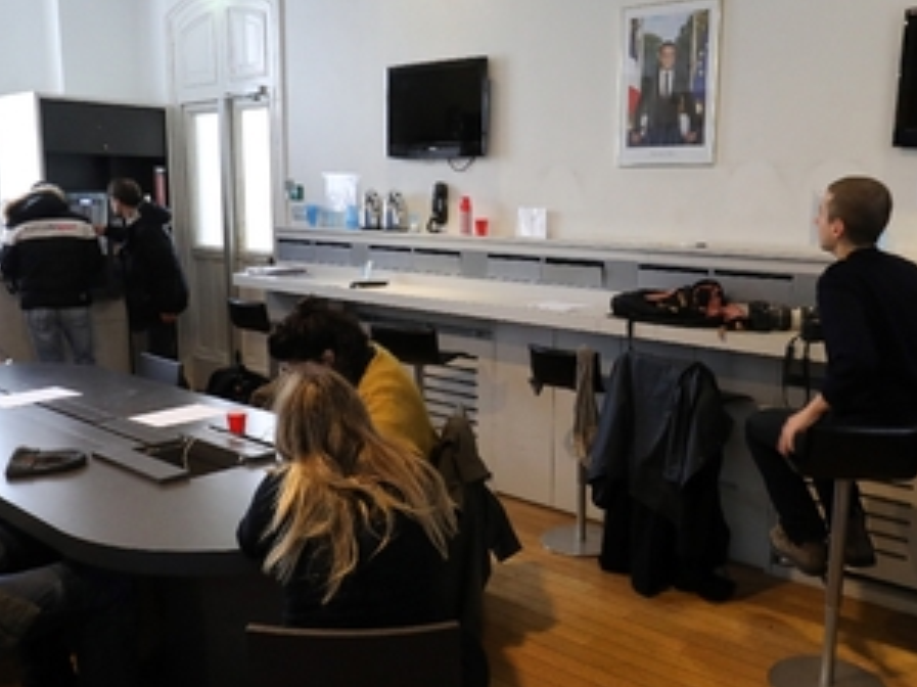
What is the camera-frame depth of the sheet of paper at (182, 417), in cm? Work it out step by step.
Edges: (137, 423), (218, 408)
Real size across the line of sight ≈ 27.0 cm
Size in pixels = √((218 − 137)² + (423 − 408)²) = 82 px
Focal length ≈ 900 px
Distance = focal length × real size / size in pixels = 900 × 27.0 / 82 = 296.3 cm
